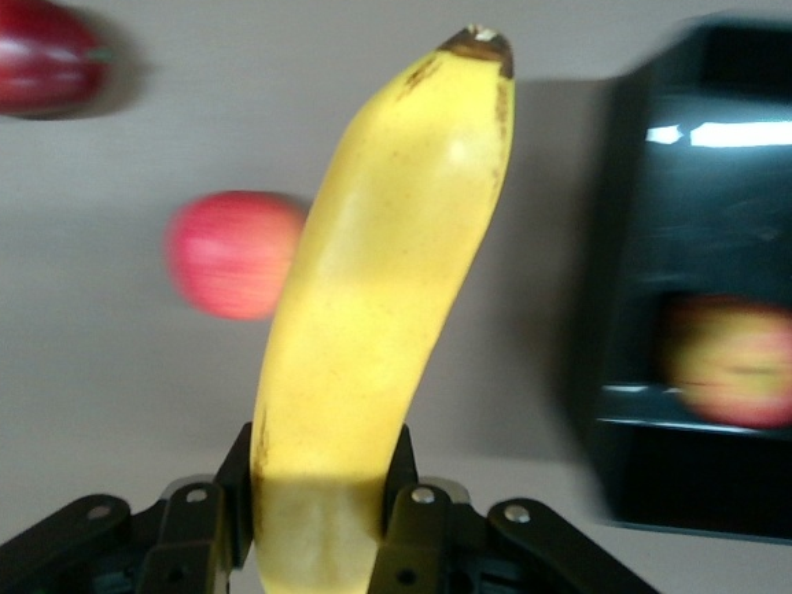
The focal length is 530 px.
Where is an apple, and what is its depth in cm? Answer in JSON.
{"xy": [726, 353], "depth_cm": 28.0}
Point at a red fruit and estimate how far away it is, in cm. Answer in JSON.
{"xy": [0, 51], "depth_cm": 27.9}
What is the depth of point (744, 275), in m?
0.335
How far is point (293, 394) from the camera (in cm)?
12.1
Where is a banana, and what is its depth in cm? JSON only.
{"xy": [405, 199], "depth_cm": 10.3}
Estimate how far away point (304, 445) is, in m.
0.123
